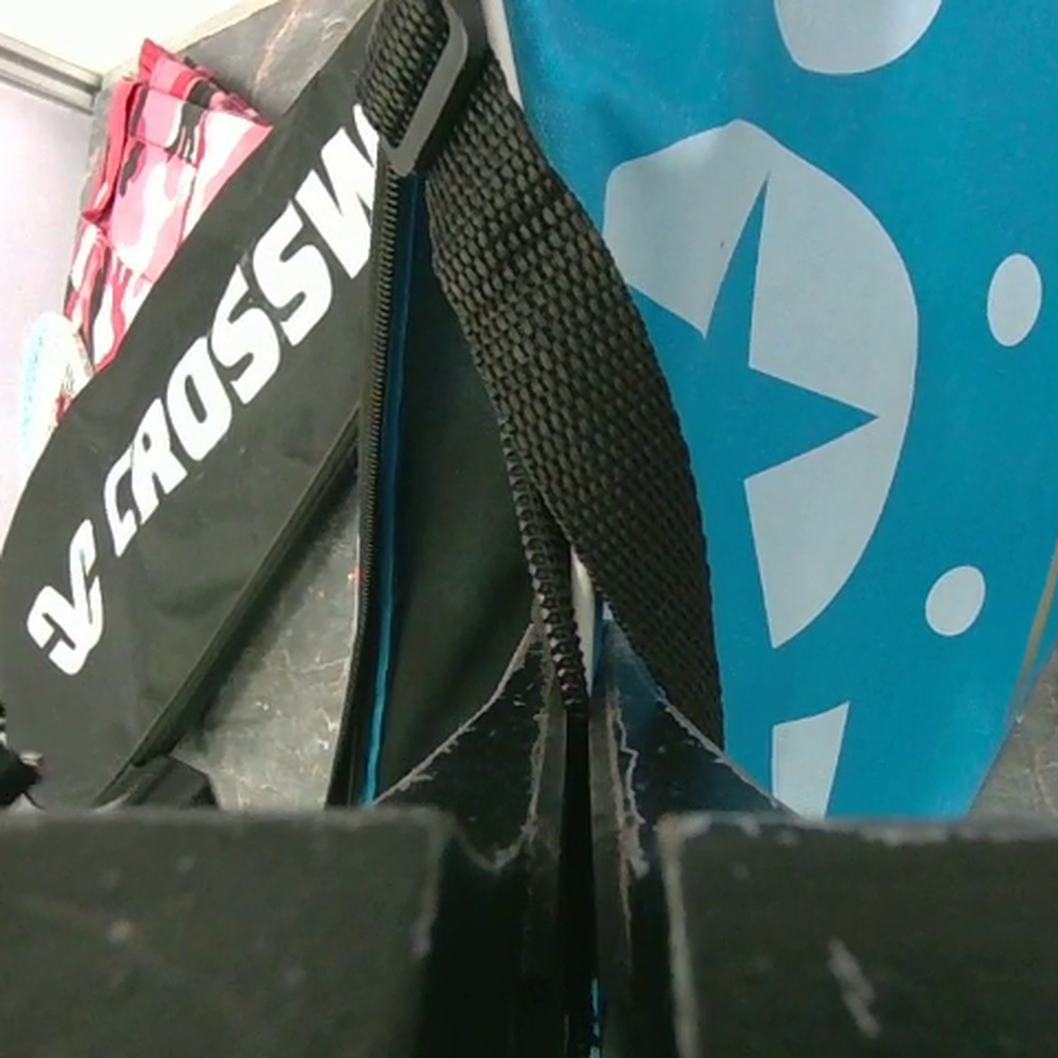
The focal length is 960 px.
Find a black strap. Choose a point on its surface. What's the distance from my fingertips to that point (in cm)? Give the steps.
Where the fingertips would meet: pixel (582, 640), depth: about 15.0 cm
Black strap: pixel (530, 274), depth: about 10.9 cm
Ahead = object depth - fingertip depth = 10.9 - 15.0 = -4.1 cm
Right of the fingertips: about -0.6 cm
Down from the fingertips: about -4.6 cm
Total distance = sqrt(ahead^2 + right^2 + down^2) = sqrt((-4.1)^2 + (-0.6)^2 + (-4.6)^2) = 6.2 cm
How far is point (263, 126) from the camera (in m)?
0.48
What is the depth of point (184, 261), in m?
0.49
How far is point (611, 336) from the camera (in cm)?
11.1
